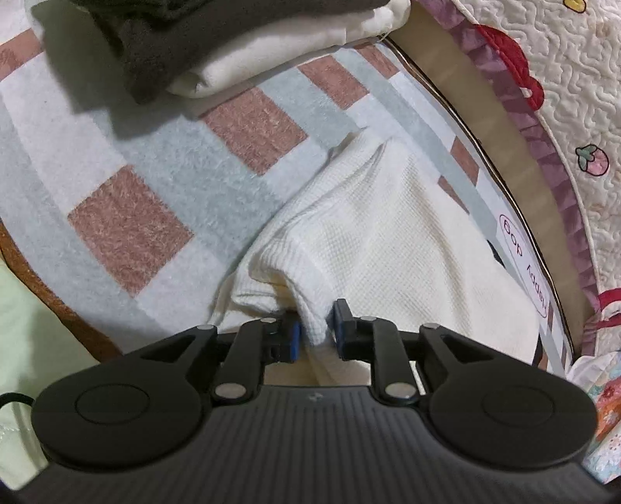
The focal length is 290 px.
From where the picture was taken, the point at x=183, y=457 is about 4.0 cm away.
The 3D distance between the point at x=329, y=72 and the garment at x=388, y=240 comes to 20.7 cm.
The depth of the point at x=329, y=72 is 28.5 cm.
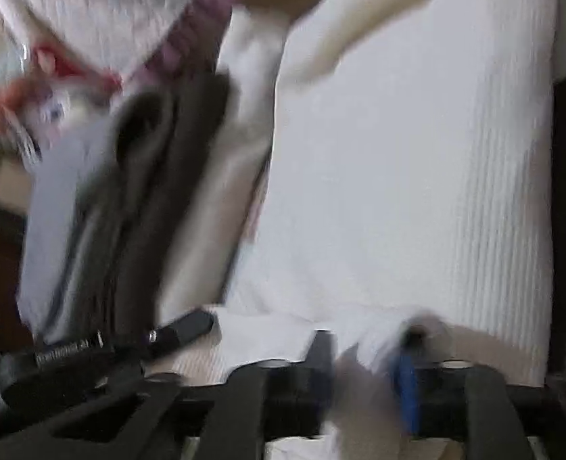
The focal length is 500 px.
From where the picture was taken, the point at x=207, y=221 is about 48.7 cm away.
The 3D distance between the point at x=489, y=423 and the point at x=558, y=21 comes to 23.1 cm.
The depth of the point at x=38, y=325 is 46.7 cm.
